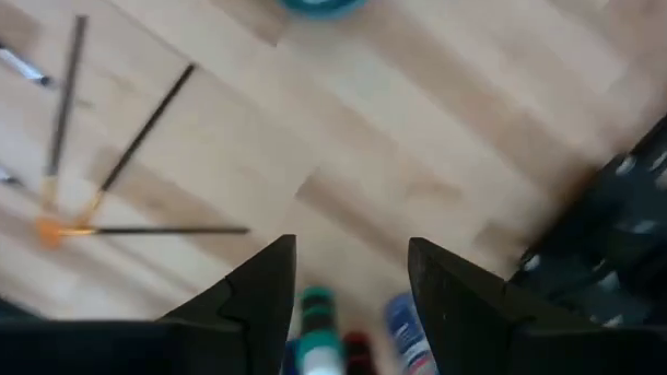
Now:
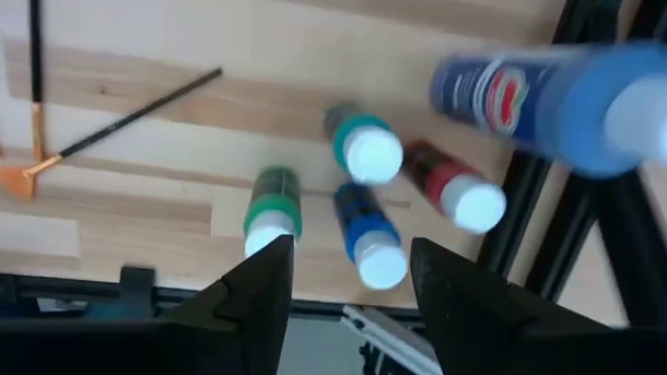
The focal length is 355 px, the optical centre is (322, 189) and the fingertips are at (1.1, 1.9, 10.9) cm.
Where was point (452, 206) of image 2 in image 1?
out of view
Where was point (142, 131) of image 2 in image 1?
[170, 243]
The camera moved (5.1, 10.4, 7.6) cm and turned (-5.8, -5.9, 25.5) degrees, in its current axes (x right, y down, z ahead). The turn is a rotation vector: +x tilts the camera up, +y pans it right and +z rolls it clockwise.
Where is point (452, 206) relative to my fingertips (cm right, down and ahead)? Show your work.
Match in image 1: out of view, so can't triangulate
Depth ≈ 18.7 cm
Right of the camera = (x - centre x) · depth / focal length = (452 - 322) · 18.7 / 355 = 6.8 cm
Down from the camera = (y - centre y) · depth / focal length = (206 - 189) · 18.7 / 355 = 0.9 cm
Offset = (right, down, depth) - fingertips = (6.8, 0.9, 18.7) - (1.1, 1.9, 10.9) = (5.7, -1.0, 7.8) cm
Between the fingers? no
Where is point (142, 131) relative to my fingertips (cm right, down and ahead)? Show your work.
Match in image 1: (170, 243)
Lens distortion: small
Without the rotation = (170, 243) rotated by (5.8, 5.9, -25.5) degrees = (241, 256)
Disparity in y = 256 - 131 = 125 px
Pixels from centre = 256 - 189 = 67 px
Depth = (focal length · move down - pixels from centre · move ahead) / disparity = (355 · 10.4 - 67 · 7.6) / 125 = (3692 - 509.2) / 125 = 3182.8 / 125 = 25.5 cm
Right of the camera = (x - centre x) · depth / focal length = (142 - 322) · 25.5 / 355 = -12.9 cm
Down from the camera = (y - centre y) · depth / focal length = (131 - 189) · 25.5 / 355 = -4.2 cm
Offset = (right, down, depth) - fingertips = (-12.9, -4.2, 25.5) - (1.1, 1.9, 10.9) = (-14.0, -6.1, 14.6) cm
Between the fingers? no
